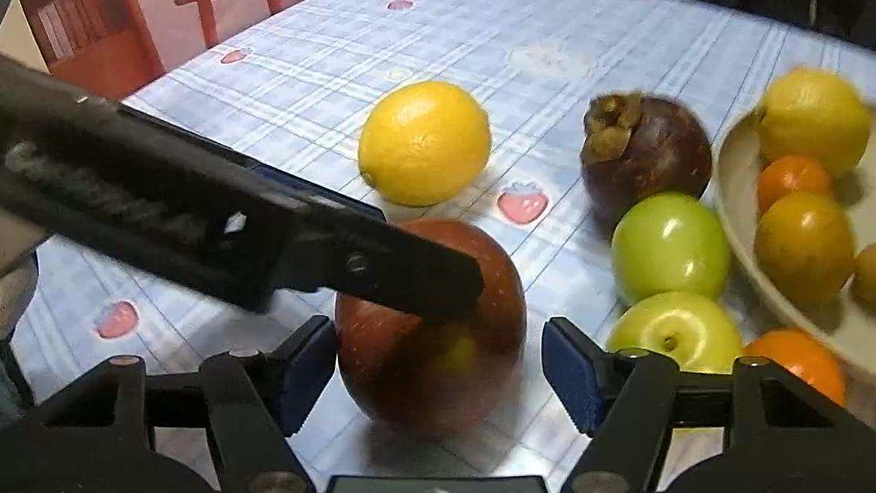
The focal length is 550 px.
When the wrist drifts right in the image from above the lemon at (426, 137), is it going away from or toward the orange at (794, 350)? toward
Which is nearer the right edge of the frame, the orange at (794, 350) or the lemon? the orange
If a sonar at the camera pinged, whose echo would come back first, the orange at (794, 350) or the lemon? the orange
